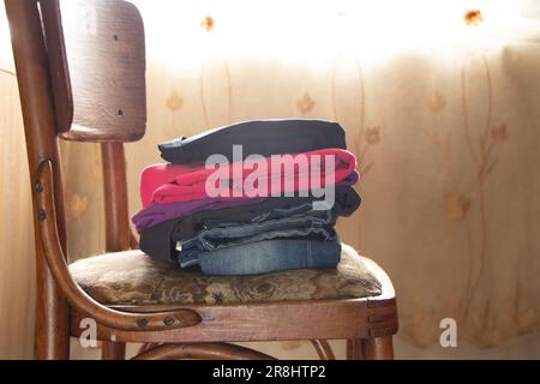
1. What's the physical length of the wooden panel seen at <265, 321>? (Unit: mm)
~397 mm
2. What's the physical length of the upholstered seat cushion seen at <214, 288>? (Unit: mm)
~379 mm
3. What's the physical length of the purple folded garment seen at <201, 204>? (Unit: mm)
~296 mm
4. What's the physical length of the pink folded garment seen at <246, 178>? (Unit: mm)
~271 mm
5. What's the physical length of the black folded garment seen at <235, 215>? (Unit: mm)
~286 mm
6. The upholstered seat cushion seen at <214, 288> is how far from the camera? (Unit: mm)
~1114 mm
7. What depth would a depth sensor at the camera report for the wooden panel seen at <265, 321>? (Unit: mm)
~1103 mm
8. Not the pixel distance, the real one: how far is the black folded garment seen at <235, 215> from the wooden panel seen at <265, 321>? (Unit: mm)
~139 mm
